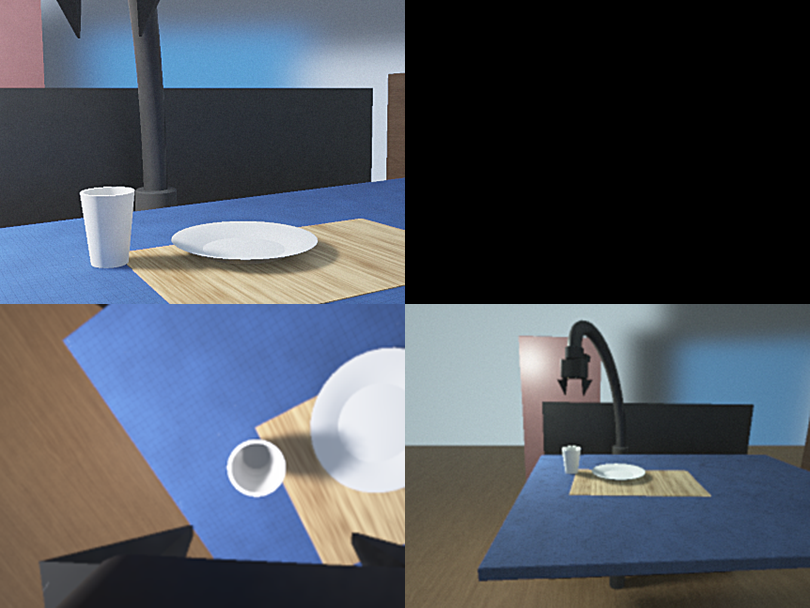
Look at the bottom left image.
please estimate depth for the plate at pixel 383,420
(Unit: centimetres) No need to be exact. Format: JSON
=> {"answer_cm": 36}
Determine whether the cup at pixel 256,467 is located at a distance greater than 20 centimeters from the camera. Format: JSON
=> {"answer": true}
Of the point at 392,396 and the point at 119,525, which one is farther from the camera? Format: JSON
=> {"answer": "point at 119,525"}
How distant is the plate at pixel 383,420 from the cup at pixel 256,467 in centimetres? No need to be exact. Format: JSON
=> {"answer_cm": 20}
Tell me how far into the scene the point at 33,550 sits, measured from the camera. (Unit: centimetres) No need to be exact. Format: JSON
=> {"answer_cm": 153}
What distance separates the point at 217,373 from the camera in centimetres? No need to be exact. Format: JSON
=> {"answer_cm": 40}
